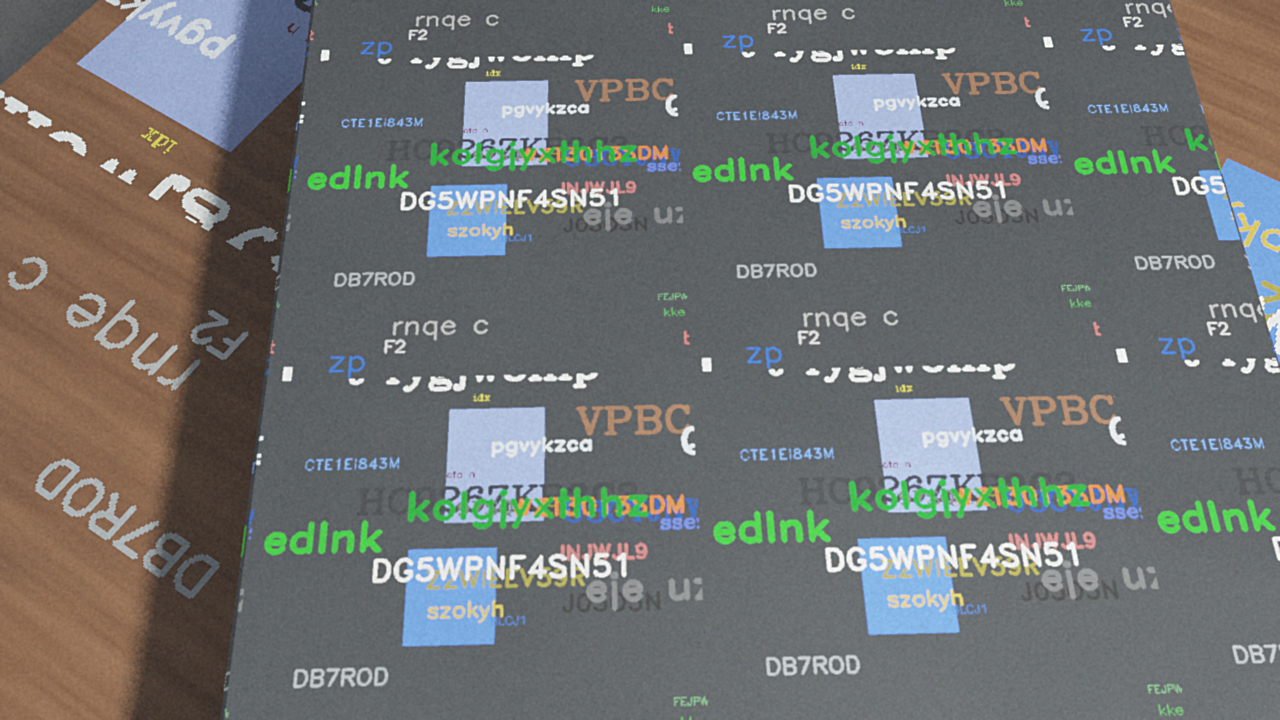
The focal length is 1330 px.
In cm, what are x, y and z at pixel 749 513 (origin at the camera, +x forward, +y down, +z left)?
(19.7, 2.3, -1.6)

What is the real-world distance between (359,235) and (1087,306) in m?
0.12

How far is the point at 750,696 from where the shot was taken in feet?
0.60

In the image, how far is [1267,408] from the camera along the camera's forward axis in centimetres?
20.6

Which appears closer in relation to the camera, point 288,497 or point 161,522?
point 288,497

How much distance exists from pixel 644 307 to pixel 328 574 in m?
0.07

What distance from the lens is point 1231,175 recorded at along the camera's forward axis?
12.04 inches

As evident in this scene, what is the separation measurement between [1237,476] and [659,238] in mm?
97

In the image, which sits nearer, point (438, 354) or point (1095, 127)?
point (438, 354)

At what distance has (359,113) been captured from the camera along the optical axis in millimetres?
234

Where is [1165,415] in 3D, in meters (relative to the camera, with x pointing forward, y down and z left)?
(0.205, 0.009, -0.081)

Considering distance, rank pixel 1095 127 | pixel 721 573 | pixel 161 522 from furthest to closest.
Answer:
1. pixel 161 522
2. pixel 1095 127
3. pixel 721 573

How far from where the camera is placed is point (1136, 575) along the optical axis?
19.2cm

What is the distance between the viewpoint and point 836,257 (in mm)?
219

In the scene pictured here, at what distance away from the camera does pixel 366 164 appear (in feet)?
0.75

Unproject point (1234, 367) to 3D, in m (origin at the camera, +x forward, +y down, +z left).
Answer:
(0.209, 0.001, -0.094)

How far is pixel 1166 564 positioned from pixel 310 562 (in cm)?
12.5

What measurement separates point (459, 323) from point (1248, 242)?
0.19 meters

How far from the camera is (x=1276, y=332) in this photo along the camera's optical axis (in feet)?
0.94

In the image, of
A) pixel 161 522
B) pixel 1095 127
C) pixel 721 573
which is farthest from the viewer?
pixel 161 522

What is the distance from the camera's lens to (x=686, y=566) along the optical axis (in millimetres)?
193

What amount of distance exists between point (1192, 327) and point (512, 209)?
113mm
